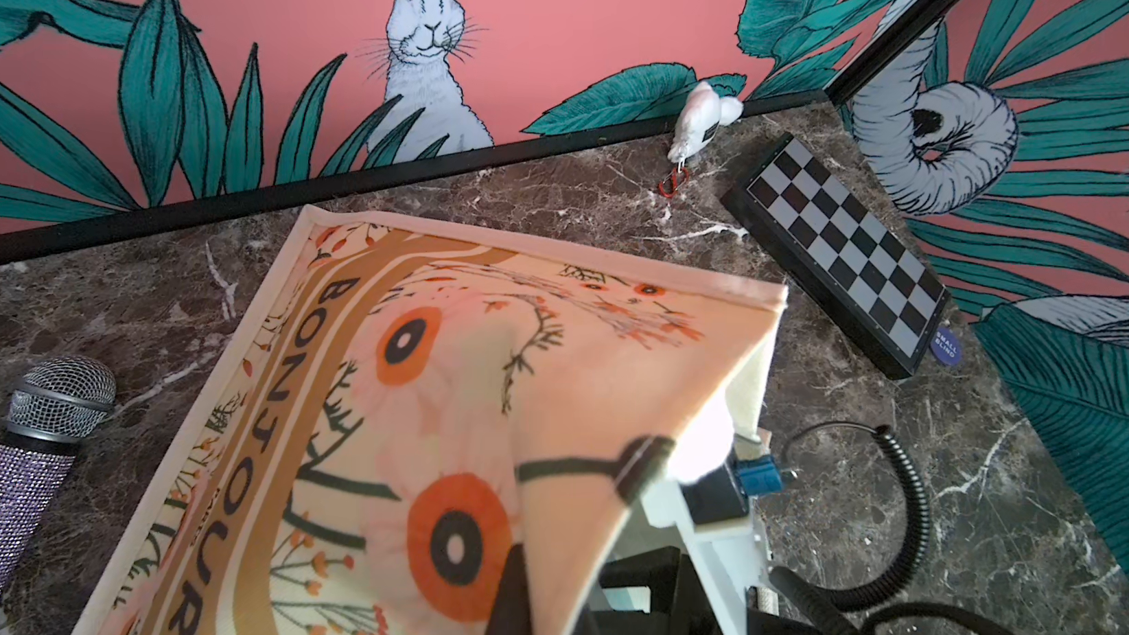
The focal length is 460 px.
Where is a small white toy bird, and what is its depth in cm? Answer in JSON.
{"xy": [709, 112], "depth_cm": 52.8}
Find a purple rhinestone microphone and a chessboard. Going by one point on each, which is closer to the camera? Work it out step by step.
Purple rhinestone microphone: pixel (64, 395), depth ≈ 30.3 cm
Chessboard: pixel (850, 263), depth ≈ 55.1 cm
Compare the depths: 30.3 < 55.1
Answer: purple rhinestone microphone
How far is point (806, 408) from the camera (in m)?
0.502
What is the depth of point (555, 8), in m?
0.409
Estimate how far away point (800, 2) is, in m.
0.537
